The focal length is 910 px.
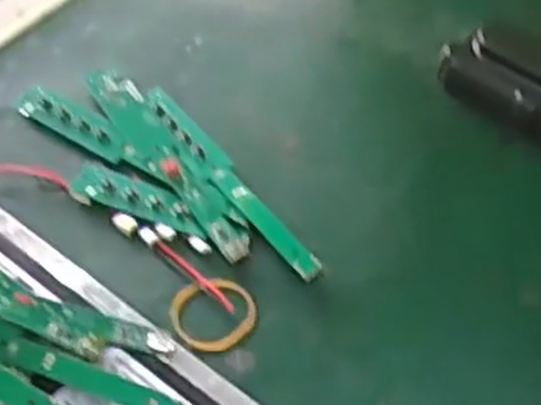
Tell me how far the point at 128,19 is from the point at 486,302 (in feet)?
0.822

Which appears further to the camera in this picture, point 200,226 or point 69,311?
point 200,226

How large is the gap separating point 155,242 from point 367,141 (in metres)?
0.111

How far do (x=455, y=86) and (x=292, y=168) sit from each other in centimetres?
9.4

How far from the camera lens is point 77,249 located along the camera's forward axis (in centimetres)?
40.0

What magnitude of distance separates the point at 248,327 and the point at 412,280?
2.81 inches

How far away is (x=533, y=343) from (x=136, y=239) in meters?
0.176

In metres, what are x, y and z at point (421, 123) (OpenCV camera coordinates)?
(0.073, -0.038, 0.435)

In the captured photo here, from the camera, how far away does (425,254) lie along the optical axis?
1.272 feet

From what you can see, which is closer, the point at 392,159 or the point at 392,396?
the point at 392,396

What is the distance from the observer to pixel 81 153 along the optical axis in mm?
434

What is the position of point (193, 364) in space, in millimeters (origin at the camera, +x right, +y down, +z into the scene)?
(-30, 63, 353)

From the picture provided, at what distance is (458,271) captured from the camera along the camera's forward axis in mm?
382

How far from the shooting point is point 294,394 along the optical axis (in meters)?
0.354

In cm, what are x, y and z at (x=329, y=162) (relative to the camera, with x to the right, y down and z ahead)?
(2.7, -1.8, 42.2)

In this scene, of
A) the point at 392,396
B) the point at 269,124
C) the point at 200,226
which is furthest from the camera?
the point at 269,124

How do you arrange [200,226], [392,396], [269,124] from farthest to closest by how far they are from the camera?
[269,124]
[200,226]
[392,396]

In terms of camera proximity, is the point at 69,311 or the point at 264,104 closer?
the point at 69,311

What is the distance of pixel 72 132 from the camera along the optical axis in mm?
442

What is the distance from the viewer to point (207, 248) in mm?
398

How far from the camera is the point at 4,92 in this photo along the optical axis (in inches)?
18.42

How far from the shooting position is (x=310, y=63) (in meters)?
0.466

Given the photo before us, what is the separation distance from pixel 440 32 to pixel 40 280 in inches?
9.42
